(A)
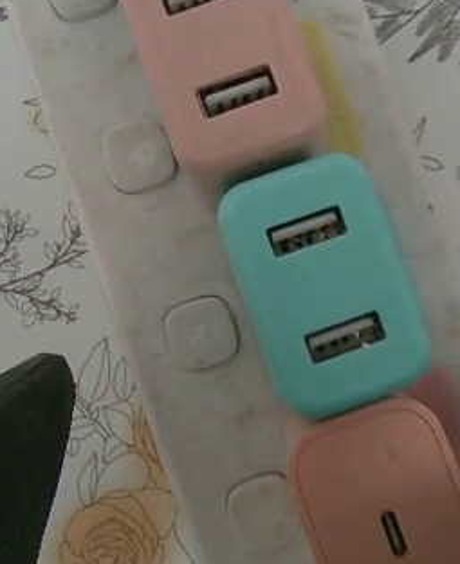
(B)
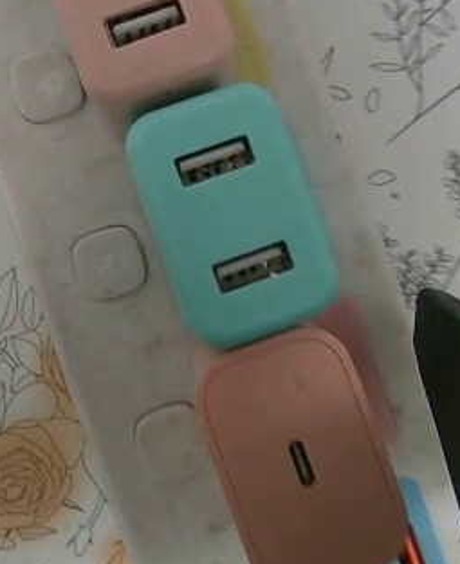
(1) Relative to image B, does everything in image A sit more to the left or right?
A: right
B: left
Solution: A: right
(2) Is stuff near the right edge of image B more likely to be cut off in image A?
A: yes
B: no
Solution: A: yes
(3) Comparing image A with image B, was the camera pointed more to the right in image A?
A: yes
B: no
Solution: B: no
